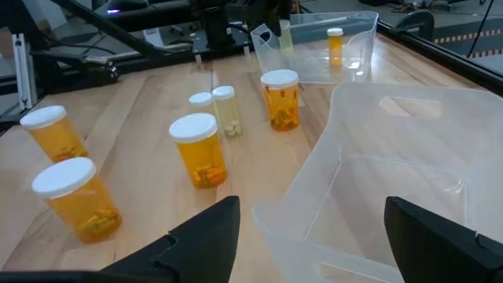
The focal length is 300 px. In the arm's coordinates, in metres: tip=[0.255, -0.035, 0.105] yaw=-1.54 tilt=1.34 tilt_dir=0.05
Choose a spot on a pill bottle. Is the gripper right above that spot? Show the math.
Pill bottle: at (194, 129)
Going straight down, the gripper lands: below the picture
Error right in the picture ≈ -0.103 m
Error up in the picture ≈ 0.162 m
Picture right, in the arm's axes = (cos(yaw), sin(yaw)) = (cos(-1.54), sin(-1.54)) = (0.031, -1.000)
Picture up, in the arm's axes = (-sin(yaw), cos(yaw)) = (1.000, 0.031)
Move = error right × picture right + error up × picture up = -0.103 × (0.031, -1.000) + 0.162 × (1.000, 0.031) = (0.159, 0.108) m
New position = tip + move = (0.255, -0.035) + (0.159, 0.108) = (0.414, 0.073) m
Length of the move = √(0.159² + 0.108²) = 0.192 m
Lined up (within 0.02 m)? 0.192 ≥ 0.02, so no
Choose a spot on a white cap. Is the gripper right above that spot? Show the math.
White cap: at (65, 177)
Going straight down, the gripper lands: below the picture
Error right in the picture ≈ -0.193 m
Error up in the picture ≈ 0.105 m
Picture right, in the arm's axes = (cos(yaw), sin(yaw)) = (cos(-1.54), sin(-1.54)) = (0.031, -1.000)
Picture up, in the arm's axes = (-sin(yaw), cos(yaw)) = (1.000, 0.031)
Move = error right × picture right + error up × picture up = -0.193 × (0.031, -1.000) + 0.105 × (1.000, 0.031) = (0.099, 0.196) m
New position = tip + move = (0.255, -0.035) + (0.099, 0.196) = (0.354, 0.161) m
Length of the move = √(0.099² + 0.196²) = 0.220 m
Lined up (within 0.02 m)? 0.220 ≥ 0.02, so no
